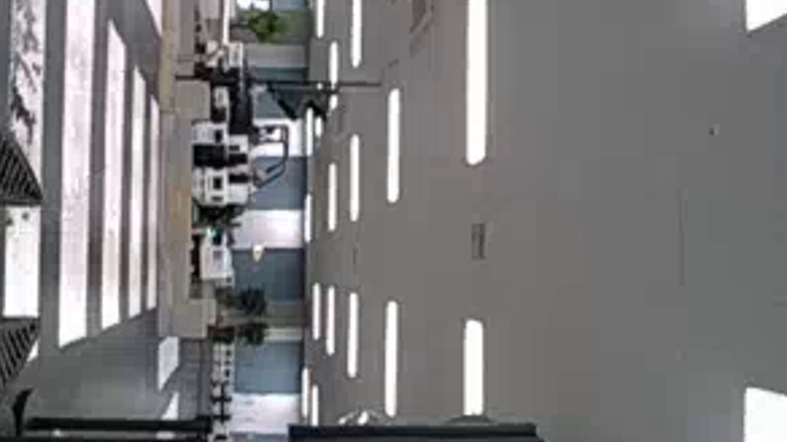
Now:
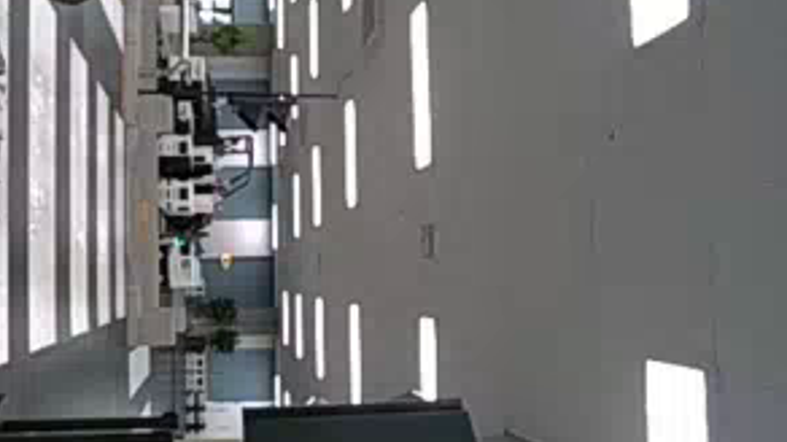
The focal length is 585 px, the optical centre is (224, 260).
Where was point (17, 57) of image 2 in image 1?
[54, 38]
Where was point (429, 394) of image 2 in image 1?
[476, 404]
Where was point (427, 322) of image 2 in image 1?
[473, 325]
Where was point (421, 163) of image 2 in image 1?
[474, 156]
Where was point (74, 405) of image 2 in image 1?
[102, 399]
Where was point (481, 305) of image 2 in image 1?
[538, 313]
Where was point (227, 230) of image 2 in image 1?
[259, 220]
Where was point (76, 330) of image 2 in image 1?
[107, 321]
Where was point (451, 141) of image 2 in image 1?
[510, 134]
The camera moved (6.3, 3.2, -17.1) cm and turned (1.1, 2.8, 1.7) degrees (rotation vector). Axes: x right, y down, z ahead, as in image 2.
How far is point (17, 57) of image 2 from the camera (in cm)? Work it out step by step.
Same point in image 1: (54, 38)
Lens distortion: small
Corrected for the turn = (54, 38) rotated by (-1.1, -2.8, -1.7) degrees = (17, 53)
Disparity in y = 53 − 57 = -4 px, too small to triangulate
Depth by eye ≈ 316.0 cm
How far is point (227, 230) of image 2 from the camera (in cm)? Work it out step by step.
Same point in image 1: (259, 220)
Lens distortion: small
Corrected for the turn = (259, 220) rotated by (-1.1, -2.8, -1.7) degrees = (229, 231)
Disparity in x = 229 − 227 = 2 px, too small to triangulate
Depth by eye ≈ 1124.3 cm
